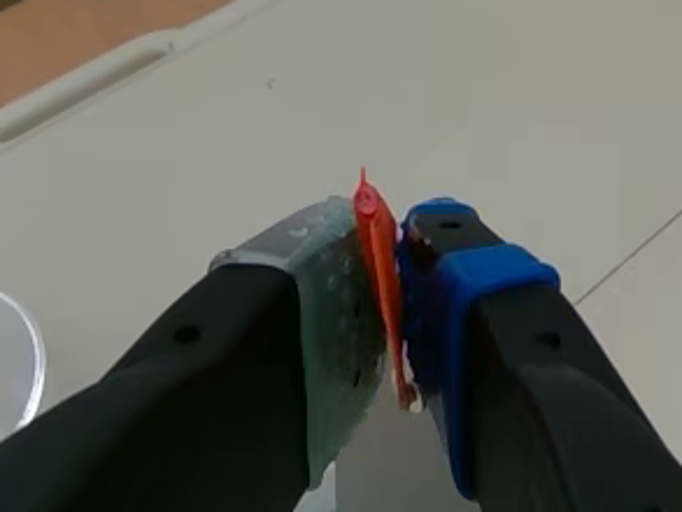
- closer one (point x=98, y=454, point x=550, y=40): point x=98, y=454
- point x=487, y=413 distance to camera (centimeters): 9.5
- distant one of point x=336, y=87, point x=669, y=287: point x=336, y=87
